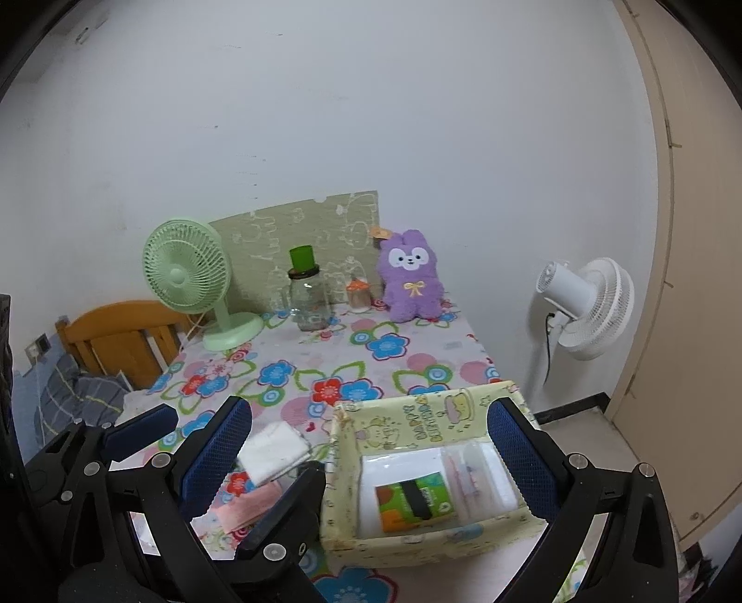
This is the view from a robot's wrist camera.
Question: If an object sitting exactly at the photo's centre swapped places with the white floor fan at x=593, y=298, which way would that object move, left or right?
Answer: right

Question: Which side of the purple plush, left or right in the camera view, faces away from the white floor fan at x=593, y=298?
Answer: left

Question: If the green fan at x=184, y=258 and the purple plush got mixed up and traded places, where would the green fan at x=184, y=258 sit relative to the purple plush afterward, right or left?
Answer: right

